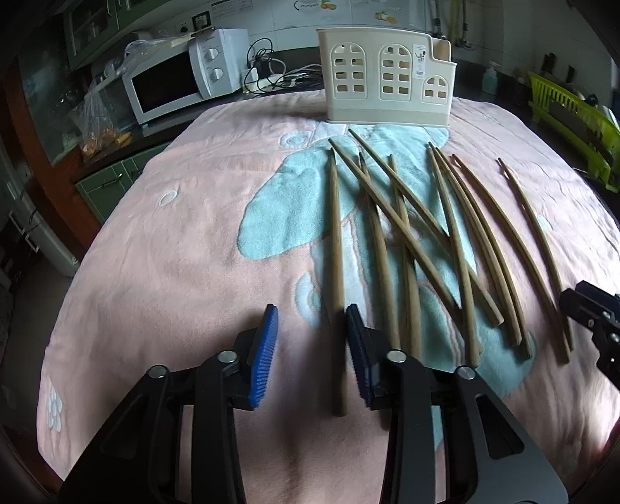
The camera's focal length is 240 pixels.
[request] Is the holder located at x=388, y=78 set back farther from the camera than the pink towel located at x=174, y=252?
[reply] Yes
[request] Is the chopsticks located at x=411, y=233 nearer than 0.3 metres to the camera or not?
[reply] Yes
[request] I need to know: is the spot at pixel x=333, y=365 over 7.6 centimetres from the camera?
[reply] Yes
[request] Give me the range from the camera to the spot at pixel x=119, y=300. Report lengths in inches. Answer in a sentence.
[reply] The estimated depth of the spot at pixel x=119, y=300 from the camera is 5.7 inches.
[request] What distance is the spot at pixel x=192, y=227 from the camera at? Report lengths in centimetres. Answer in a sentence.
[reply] The spot at pixel x=192, y=227 has a depth from the camera of 18.9 centimetres.
